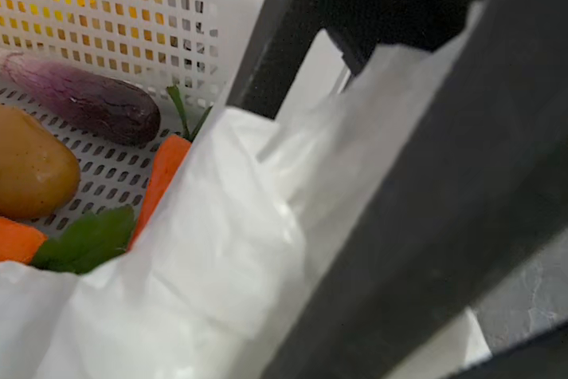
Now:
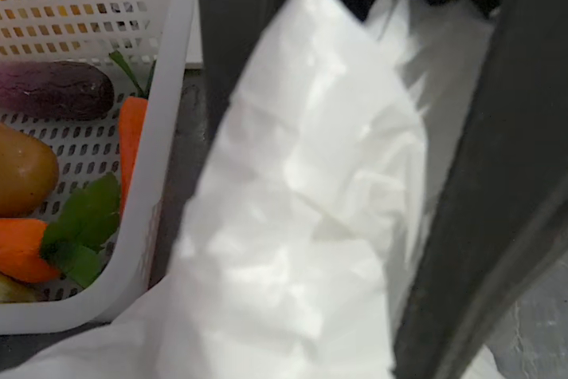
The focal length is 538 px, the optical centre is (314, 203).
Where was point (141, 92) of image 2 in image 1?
[187, 134]
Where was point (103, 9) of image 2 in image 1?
[175, 42]
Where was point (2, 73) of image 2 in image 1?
[56, 74]
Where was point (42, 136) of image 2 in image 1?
[74, 147]
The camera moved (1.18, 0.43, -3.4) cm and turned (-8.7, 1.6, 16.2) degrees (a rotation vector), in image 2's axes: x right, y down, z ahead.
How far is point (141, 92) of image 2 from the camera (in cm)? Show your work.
Same point in image 1: (187, 134)
Lens distortion: small, but non-square pixels can throw off triangulation
Estimated depth ≈ 40.9 cm
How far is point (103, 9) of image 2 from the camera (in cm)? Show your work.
Same point in image 1: (175, 42)
Lens distortion: small, but non-square pixels can throw off triangulation
Estimated depth ≈ 40.4 cm
